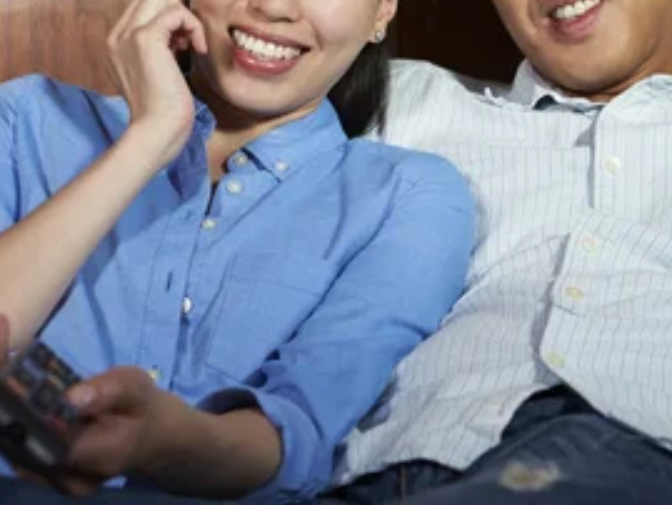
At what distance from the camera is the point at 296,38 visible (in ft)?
5.05

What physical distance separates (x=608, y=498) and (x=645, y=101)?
58cm

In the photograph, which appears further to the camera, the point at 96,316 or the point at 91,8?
the point at 91,8

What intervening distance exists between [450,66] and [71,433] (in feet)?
3.64

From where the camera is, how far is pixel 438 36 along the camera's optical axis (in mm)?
2009

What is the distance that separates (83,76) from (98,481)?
3.51ft

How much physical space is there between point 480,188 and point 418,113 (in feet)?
0.44

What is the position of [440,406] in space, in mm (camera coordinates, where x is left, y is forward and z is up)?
(-87, 1409, -127)

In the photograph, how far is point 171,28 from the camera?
1.46m

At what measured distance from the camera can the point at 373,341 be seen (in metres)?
1.41

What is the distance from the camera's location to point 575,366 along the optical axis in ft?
4.61

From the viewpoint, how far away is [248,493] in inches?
50.9

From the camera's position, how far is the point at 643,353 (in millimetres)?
1433

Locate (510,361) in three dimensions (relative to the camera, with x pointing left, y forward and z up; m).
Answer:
(-0.15, 1.44, -0.09)

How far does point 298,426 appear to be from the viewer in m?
1.32

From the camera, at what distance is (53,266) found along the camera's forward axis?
4.39 feet

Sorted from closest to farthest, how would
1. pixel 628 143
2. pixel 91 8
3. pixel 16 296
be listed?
pixel 16 296 < pixel 628 143 < pixel 91 8

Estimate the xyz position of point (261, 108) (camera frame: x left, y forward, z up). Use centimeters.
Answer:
(7, 156, 13)

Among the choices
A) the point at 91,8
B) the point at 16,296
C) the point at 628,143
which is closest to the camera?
the point at 16,296

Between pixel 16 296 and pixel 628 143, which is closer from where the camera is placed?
pixel 16 296

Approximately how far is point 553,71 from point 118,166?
0.53m

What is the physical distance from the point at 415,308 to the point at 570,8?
0.41 metres
